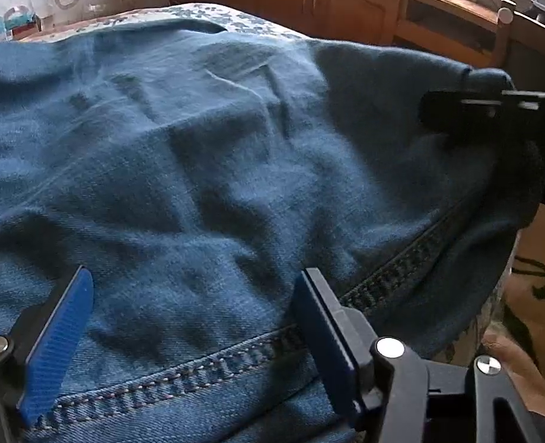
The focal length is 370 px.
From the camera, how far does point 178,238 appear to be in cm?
12.6

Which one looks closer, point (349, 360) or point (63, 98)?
point (349, 360)

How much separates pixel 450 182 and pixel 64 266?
165mm

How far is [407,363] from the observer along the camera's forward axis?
7.6 cm

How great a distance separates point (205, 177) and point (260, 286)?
0.049 m

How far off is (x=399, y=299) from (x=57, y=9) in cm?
206.7

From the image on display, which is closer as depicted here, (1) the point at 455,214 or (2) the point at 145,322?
(2) the point at 145,322

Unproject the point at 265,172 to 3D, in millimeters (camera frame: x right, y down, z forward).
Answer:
(-3, -20, 149)

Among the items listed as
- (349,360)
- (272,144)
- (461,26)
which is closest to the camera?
(349,360)

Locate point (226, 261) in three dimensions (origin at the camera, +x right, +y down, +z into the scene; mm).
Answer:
(-15, 14, 122)

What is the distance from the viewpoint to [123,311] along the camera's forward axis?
10.6 cm

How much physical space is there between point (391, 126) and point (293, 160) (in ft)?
0.206

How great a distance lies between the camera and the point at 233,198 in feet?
0.455

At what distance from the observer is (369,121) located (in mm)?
183

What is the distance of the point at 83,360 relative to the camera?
0.094m

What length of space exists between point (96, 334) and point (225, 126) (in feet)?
0.329

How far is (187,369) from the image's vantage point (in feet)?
0.327

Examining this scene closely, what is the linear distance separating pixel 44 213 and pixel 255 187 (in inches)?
3.20

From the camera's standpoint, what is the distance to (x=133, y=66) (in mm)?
197

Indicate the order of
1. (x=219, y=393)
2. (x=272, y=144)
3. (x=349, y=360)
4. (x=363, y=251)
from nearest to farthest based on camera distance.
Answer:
(x=349, y=360) < (x=219, y=393) < (x=363, y=251) < (x=272, y=144)

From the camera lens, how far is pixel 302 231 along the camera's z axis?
13.7 cm

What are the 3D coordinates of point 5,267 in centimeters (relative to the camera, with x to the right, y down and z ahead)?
(-9.1, 1.9, 10.2)

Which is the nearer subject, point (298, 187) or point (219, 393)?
point (219, 393)
